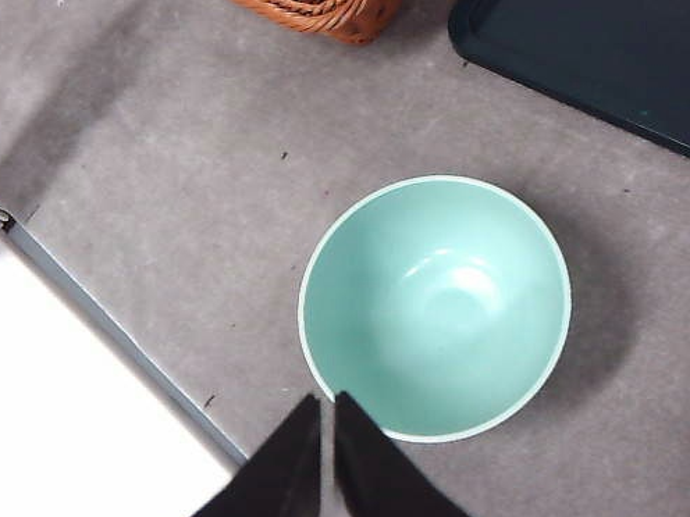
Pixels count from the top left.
What's the z-distance of the spot at (x=75, y=274) from the camera? 17.0 in
How much is the distance from the spot at (x=134, y=109) to the spot at (x=612, y=211)? 13.3 in
How far is it from the spot at (x=75, y=274) over to the spot at (x=518, y=476)? 12.4 in
What distance is the spot at (x=636, y=278) from the camera at? 11.8 in
Which of the spot at (x=612, y=211) and the spot at (x=29, y=214) is the camera farther from? the spot at (x=29, y=214)
